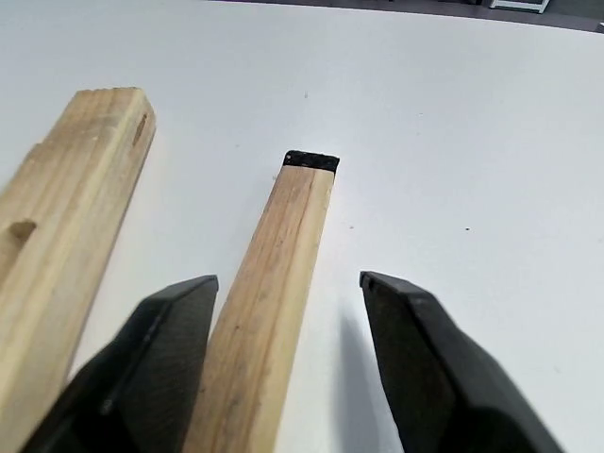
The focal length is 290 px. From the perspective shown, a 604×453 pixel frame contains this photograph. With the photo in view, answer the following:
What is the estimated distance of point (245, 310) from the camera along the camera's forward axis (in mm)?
94

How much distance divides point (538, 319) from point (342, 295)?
0.076 metres

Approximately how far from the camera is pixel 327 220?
0.441ft

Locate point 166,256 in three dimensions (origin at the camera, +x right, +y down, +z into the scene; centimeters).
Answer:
(-5.8, 0.4, 12.6)

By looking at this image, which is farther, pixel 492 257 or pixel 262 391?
pixel 492 257

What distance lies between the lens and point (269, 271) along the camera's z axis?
0.101m

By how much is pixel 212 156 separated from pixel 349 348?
0.121 metres

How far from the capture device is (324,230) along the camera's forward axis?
0.132 metres

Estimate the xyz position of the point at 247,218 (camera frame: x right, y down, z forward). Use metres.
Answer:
(-0.025, -0.013, 0.134)

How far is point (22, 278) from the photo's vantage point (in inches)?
3.66

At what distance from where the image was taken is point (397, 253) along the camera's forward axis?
12.4cm

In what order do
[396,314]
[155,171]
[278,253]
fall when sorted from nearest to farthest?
[396,314] < [278,253] < [155,171]

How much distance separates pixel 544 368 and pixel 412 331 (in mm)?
77

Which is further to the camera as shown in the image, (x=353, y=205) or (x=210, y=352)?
(x=353, y=205)

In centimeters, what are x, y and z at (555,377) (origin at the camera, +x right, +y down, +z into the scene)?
(9.1, 4.7, 10.1)

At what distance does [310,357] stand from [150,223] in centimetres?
9.5

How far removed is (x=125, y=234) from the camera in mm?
133

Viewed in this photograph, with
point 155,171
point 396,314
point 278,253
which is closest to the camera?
point 396,314

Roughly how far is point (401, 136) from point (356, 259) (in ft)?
0.276

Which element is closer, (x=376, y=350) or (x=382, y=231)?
(x=376, y=350)

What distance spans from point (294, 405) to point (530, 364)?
3.40 inches

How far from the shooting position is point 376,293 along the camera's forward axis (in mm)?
88

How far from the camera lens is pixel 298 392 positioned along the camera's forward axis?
0.099 m
